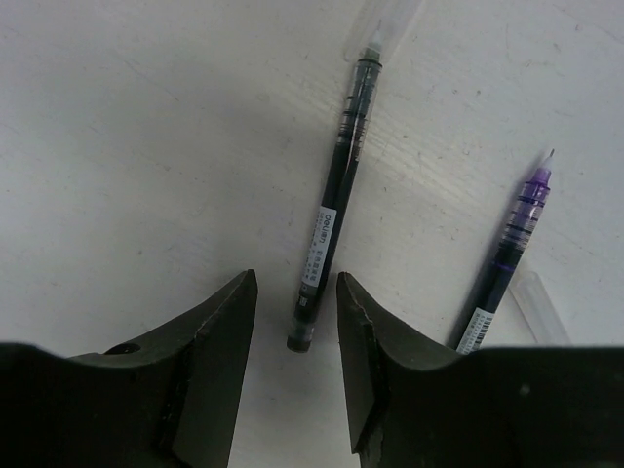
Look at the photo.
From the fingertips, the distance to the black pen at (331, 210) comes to 3.2 centimetres.
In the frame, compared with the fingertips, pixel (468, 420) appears lower.
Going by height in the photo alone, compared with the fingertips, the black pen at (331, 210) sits higher.
